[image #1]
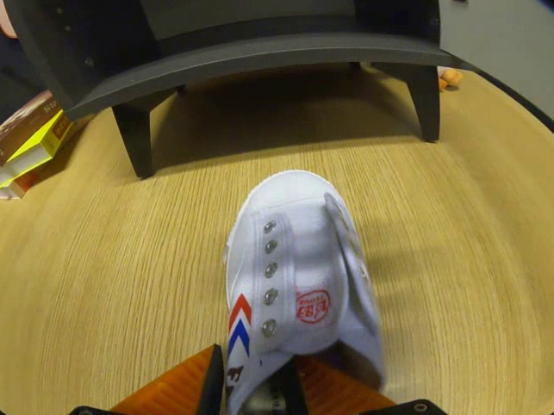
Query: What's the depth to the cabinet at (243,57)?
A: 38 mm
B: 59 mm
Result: B
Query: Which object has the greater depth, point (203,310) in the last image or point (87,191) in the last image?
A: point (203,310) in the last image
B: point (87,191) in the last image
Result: B
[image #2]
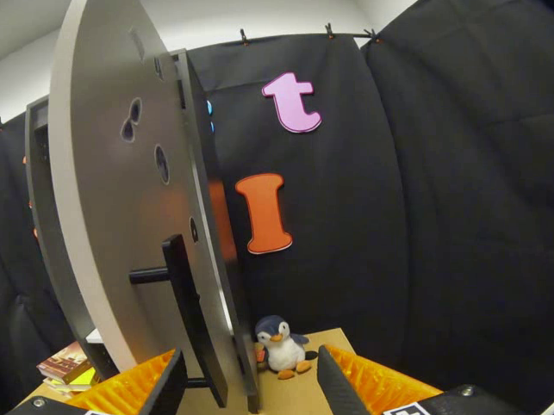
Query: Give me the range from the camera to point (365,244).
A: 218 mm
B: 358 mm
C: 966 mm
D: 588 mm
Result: C
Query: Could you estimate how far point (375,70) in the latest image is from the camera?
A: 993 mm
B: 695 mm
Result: A
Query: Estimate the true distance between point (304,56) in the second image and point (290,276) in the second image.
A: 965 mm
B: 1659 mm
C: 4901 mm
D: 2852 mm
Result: A
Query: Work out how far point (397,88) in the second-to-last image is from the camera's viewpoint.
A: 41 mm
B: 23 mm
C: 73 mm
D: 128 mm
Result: D
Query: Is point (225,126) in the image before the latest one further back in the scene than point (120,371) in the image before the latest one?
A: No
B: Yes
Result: B
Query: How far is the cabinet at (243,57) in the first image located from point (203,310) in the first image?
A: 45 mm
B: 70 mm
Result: B
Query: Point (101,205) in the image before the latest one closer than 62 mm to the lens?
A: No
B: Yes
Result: A
